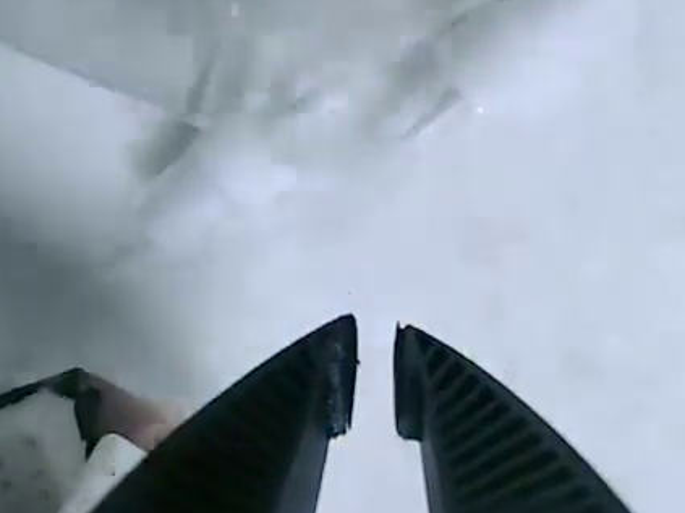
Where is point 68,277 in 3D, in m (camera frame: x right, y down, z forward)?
(-0.073, 0.006, 0.206)

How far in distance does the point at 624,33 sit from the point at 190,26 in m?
0.098

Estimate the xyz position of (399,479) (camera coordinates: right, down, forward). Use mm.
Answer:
(17, 68, 220)

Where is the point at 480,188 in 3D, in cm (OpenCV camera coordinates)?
(3.4, -1.7, 17.7)

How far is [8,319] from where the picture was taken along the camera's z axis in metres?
0.214

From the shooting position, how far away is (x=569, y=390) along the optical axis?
0.646ft

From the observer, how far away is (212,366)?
0.210m

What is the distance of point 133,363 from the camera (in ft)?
0.702

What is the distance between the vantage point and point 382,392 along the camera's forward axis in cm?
20.8

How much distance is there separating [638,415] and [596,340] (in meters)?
0.027

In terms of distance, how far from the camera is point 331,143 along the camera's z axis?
0.583 feet

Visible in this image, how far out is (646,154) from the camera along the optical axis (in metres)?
0.168

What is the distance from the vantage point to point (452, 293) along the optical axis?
19.0 cm

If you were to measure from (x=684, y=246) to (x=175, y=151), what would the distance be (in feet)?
0.421

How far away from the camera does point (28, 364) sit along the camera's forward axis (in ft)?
0.722

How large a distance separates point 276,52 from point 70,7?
48 mm

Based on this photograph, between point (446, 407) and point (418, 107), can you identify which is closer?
point (446, 407)

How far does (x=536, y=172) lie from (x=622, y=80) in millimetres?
28

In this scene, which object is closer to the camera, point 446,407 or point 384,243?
point 446,407

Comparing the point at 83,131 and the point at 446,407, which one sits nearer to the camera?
the point at 446,407

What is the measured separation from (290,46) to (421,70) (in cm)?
3.1
